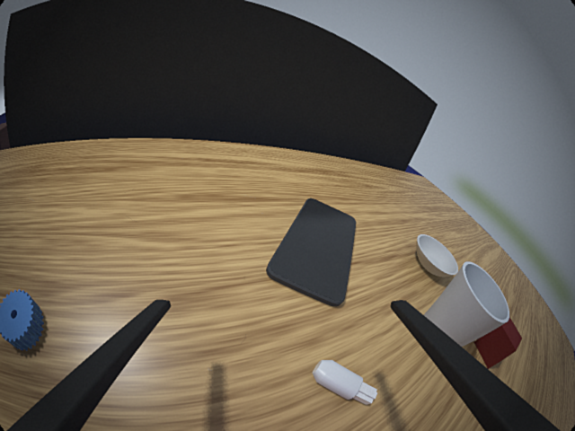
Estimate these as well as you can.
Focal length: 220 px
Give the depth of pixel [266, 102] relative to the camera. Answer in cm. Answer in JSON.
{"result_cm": 47.0}

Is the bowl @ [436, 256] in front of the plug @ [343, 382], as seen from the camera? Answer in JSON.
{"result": false}

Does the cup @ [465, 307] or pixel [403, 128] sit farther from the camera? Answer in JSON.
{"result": "pixel [403, 128]"}

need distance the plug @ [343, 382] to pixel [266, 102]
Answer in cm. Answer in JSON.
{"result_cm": 52.3}

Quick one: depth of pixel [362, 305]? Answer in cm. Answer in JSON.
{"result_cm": 18.3}

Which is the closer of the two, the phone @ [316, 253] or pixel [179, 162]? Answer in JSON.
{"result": "phone @ [316, 253]"}

